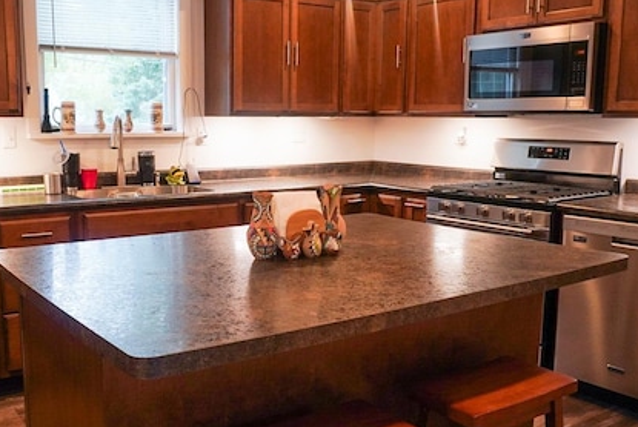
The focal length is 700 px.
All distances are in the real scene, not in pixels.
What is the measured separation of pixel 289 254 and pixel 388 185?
2.67 m

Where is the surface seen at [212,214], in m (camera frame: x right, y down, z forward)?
(-0.60, 0.00, 3.95)

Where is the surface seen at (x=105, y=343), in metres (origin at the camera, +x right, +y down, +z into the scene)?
(-0.41, 0.25, 1.30)

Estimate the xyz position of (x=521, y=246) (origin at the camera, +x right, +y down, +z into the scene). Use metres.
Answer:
(0.66, 0.11, 2.37)

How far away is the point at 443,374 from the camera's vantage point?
6.99 feet

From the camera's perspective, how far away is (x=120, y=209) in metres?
3.59

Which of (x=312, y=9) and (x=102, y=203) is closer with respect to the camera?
(x=102, y=203)

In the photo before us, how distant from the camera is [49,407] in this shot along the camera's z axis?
73.1 inches

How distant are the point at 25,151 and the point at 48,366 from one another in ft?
7.82

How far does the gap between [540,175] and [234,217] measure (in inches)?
73.8

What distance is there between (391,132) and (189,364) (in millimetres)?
4278

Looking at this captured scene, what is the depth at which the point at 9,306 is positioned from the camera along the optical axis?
3279 millimetres

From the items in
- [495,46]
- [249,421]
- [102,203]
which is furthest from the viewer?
[495,46]

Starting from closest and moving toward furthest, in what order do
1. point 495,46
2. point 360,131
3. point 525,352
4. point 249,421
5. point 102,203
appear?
point 249,421
point 525,352
point 102,203
point 495,46
point 360,131

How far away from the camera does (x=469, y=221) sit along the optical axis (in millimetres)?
4025

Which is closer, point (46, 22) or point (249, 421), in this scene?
point (249, 421)

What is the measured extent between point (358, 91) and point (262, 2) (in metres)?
0.96

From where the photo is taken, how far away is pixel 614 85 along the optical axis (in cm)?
377

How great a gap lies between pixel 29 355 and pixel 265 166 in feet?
10.1

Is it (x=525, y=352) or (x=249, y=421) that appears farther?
(x=525, y=352)

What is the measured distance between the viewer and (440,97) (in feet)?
15.1

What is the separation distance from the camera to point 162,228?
3.75 meters

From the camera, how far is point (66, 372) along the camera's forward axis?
171 cm
